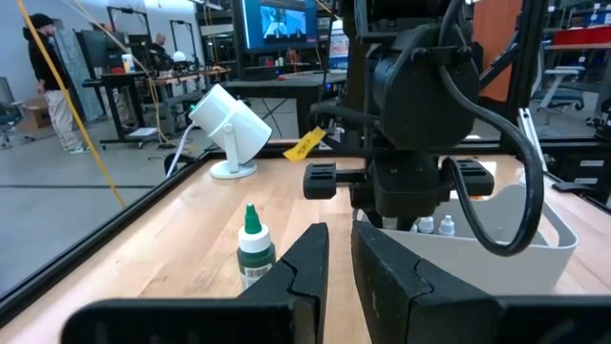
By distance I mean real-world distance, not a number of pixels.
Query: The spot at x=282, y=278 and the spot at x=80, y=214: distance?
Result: 2536 mm
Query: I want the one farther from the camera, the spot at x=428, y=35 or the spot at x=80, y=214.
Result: the spot at x=80, y=214
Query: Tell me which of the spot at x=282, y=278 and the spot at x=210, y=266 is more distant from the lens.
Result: the spot at x=210, y=266
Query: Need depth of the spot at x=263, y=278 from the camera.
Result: 66 mm
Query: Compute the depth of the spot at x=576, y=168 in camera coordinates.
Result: 588 mm
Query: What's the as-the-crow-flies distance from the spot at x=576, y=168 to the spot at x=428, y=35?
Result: 608 mm
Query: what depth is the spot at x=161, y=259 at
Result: 368 mm
